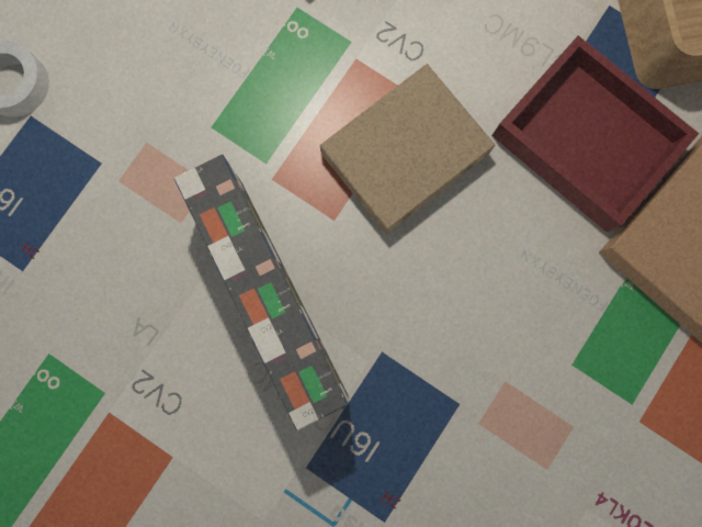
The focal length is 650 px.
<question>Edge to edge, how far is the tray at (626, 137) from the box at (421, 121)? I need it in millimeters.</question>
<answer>approximately 10mm</answer>
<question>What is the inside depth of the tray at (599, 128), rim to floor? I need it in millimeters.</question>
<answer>approximately 21mm</answer>
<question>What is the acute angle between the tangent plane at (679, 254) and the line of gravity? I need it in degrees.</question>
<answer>approximately 90 deg</answer>
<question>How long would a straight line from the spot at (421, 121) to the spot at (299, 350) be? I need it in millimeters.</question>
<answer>approximately 188mm</answer>
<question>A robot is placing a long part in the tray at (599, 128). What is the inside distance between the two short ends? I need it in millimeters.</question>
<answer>approximately 98mm</answer>
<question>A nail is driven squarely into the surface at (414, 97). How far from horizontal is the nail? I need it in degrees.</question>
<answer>approximately 90 deg</answer>
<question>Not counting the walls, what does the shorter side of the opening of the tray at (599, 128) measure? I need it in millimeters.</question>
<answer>approximately 76mm</answer>
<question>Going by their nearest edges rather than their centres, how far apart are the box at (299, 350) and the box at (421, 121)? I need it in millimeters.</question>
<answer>approximately 62mm</answer>
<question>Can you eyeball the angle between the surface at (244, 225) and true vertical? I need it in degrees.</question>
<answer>approximately 90 deg</answer>
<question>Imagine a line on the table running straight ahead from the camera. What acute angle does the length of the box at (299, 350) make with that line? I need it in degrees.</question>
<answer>approximately 26 deg</answer>
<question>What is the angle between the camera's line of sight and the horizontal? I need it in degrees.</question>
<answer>approximately 83 deg</answer>
